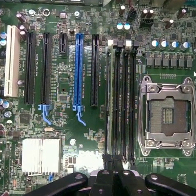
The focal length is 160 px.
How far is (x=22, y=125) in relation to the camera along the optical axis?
0.206 m

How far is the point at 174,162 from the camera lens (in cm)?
20.2

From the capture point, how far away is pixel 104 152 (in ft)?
0.667

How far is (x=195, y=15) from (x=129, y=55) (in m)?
0.109

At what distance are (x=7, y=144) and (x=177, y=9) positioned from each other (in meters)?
0.277

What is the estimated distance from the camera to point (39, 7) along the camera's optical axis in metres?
0.213

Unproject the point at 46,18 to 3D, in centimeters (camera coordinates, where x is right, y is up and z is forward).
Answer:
(-6.7, 10.4, 21.3)

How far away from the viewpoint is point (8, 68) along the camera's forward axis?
0.195 meters

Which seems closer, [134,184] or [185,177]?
[134,184]

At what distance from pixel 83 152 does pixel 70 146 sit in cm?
1.8

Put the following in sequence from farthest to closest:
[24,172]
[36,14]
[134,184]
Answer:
[36,14], [24,172], [134,184]

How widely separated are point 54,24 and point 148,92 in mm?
150

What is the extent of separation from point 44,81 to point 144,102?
13.0 cm

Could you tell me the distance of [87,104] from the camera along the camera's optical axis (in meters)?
0.206

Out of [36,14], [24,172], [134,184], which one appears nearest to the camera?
[134,184]

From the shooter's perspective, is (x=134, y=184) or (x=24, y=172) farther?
(x=24, y=172)

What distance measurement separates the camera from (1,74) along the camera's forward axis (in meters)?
0.208

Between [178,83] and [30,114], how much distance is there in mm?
196

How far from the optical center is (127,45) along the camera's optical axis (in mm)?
191

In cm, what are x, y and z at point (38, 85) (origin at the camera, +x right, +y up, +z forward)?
(-7.5, 1.5, 20.8)

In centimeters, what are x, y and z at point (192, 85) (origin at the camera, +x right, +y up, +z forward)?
(12.5, 1.6, 20.6)

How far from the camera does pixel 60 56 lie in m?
0.210

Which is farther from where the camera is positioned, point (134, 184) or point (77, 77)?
point (77, 77)
